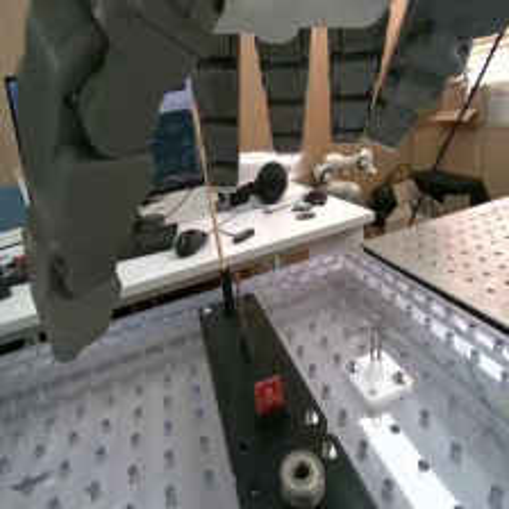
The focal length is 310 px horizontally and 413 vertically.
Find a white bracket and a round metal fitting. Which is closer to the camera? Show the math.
White bracket: at (378, 382), depth ≈ 23.4 cm
Round metal fitting: at (303, 476), depth ≈ 17.3 cm
Depths: 17.3 < 23.4
Closer to the camera: round metal fitting
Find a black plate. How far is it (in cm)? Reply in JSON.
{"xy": [253, 353], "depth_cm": 28.5}
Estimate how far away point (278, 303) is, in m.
0.371
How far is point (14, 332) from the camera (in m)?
0.613
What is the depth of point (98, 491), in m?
0.204
